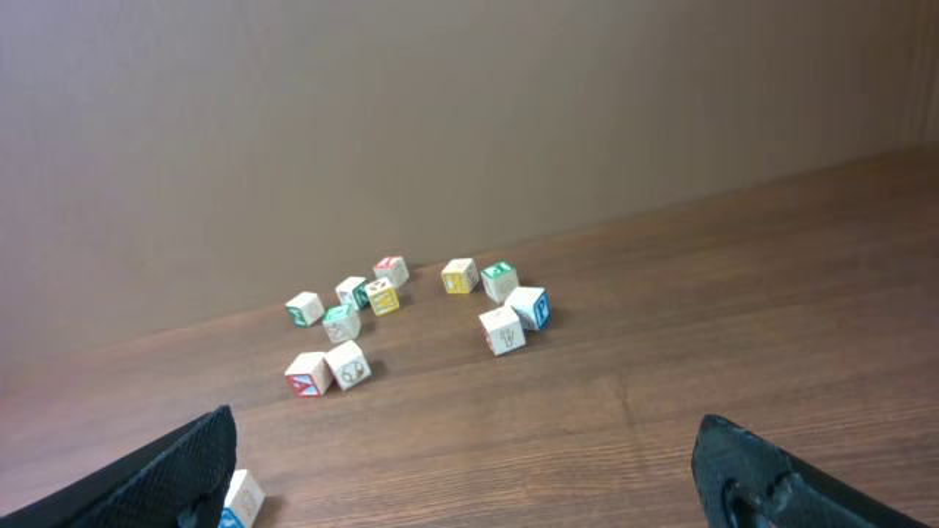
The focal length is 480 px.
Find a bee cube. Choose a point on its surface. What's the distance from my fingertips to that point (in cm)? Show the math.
Where the fingertips would meet: pixel (463, 437), depth ≈ 9.5 cm
Bee cube: pixel (501, 321), depth ≈ 42.4 cm
Forward = object depth − fingertip depth = 42.4 − 9.5 = 32.9 cm
Right of the fingertips ≈ 3.2 cm
Down from the fingertips ≈ 1.8 cm
Total distance = √(forward² + right² + down²) = √(32.9² + 3.2² + 1.8²) = 33.1 cm
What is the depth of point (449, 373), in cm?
42.5
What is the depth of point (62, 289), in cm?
67.3
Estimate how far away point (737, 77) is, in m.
0.54
